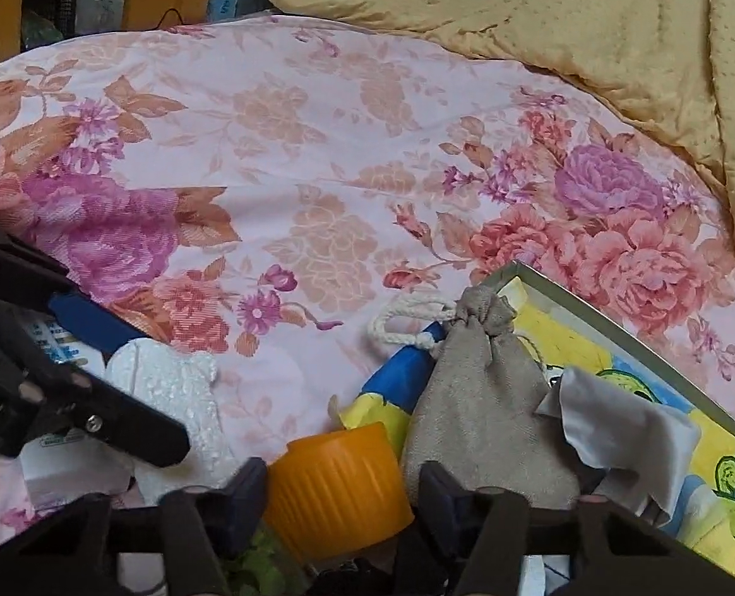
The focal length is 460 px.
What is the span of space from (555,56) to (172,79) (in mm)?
479

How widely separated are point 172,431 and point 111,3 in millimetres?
2260

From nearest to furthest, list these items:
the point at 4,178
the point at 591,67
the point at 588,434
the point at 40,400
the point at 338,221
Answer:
the point at 40,400 → the point at 588,434 → the point at 4,178 → the point at 338,221 → the point at 591,67

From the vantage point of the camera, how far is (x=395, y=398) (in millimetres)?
235

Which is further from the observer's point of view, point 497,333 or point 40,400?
point 497,333

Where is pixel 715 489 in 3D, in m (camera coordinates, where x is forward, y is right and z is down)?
(0.280, 0.288, 0.143)

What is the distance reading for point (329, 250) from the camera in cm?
33.9

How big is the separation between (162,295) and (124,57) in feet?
0.689

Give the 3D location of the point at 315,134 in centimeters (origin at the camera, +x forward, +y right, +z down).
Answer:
(39.7, -4.4, -14.6)

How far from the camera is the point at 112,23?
5.340 feet

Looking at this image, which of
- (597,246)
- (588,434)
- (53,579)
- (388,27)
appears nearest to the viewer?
(53,579)

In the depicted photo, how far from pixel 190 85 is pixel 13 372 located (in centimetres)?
31.0

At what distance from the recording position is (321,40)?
0.460 m

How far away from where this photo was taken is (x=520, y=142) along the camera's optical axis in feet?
1.600

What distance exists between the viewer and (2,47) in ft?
1.139

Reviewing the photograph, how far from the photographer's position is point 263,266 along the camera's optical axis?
30.8cm

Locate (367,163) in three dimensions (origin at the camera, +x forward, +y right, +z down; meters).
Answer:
(0.416, 0.001, -0.123)

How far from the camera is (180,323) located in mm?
259

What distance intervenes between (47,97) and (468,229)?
1.223ft

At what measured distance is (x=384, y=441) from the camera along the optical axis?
16.5 cm

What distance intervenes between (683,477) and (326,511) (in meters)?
0.143

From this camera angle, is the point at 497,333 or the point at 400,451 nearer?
the point at 400,451
